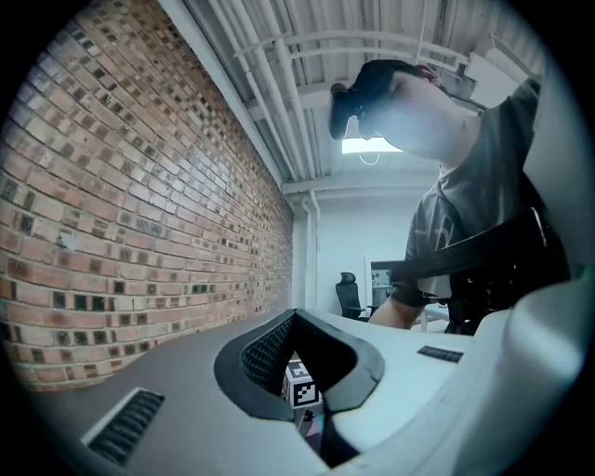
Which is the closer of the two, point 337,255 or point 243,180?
point 243,180

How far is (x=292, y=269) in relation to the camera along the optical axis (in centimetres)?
256.7

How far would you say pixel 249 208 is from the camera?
1.231 metres

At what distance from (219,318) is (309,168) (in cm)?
197.7

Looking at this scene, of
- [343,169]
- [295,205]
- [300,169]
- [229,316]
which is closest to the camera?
[229,316]

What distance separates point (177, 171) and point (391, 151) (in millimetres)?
1866

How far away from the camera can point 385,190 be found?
2024 millimetres

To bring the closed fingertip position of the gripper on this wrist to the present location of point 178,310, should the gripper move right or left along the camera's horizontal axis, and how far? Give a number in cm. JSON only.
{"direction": "left", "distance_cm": 57.9}

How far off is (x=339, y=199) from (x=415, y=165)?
152.9 centimetres

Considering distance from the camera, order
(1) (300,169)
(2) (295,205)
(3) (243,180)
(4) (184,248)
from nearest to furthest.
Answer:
(4) (184,248) → (3) (243,180) → (1) (300,169) → (2) (295,205)

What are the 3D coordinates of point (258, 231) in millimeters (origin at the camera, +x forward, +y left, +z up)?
(1389, 391, 42)

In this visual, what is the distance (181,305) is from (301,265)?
2.141 metres

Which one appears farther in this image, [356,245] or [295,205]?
[295,205]

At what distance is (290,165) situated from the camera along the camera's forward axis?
180.9cm

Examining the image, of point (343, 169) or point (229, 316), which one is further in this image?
point (343, 169)

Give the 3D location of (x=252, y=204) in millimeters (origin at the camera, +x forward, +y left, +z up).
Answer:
(1282, 429, 286)

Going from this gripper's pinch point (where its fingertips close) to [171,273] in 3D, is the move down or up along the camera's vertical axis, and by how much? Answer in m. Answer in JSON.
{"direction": "down", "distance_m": 0.124}

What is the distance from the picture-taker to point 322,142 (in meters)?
1.896

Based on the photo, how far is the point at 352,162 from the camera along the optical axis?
7.041ft

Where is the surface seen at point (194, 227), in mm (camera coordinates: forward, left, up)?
(658, 554, 42)

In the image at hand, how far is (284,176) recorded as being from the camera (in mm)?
2264

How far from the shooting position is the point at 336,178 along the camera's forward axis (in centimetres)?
204.6

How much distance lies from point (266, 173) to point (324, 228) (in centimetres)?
148.6

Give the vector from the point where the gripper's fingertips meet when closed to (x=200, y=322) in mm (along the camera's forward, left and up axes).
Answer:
(505, 549, -432)

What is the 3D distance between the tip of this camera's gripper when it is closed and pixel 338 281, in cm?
244.9

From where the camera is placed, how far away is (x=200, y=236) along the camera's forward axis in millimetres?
695

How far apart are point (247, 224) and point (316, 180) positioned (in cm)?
138.3
